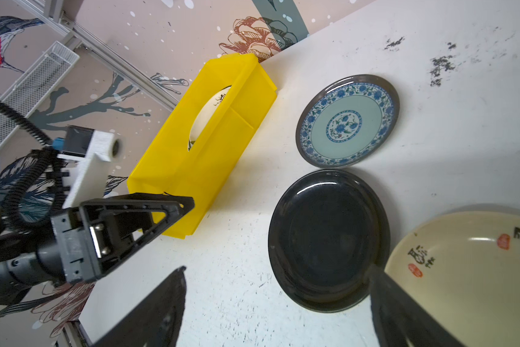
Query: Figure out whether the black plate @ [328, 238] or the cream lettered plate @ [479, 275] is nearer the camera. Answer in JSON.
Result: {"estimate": "cream lettered plate"}
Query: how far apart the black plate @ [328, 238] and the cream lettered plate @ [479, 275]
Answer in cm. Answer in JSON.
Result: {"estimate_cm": 13.1}
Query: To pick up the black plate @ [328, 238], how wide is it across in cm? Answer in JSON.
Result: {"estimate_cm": 14.4}
